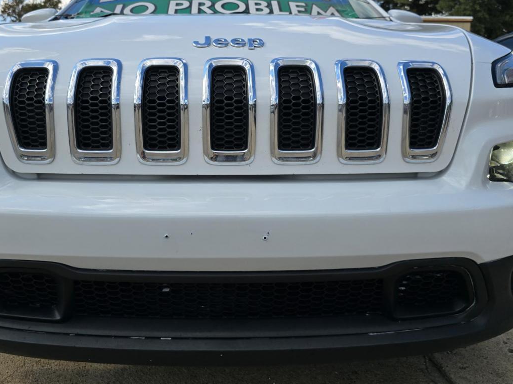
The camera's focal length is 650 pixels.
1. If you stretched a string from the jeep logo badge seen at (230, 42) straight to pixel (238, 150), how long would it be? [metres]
around 0.32m
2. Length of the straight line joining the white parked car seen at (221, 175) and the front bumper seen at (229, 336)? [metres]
around 0.42m
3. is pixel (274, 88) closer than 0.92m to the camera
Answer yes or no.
no
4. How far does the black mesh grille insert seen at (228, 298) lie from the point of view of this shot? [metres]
around 1.76m
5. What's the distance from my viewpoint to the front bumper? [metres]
around 1.70m
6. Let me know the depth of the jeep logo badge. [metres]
around 1.86m
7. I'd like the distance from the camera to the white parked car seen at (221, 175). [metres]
around 1.77m
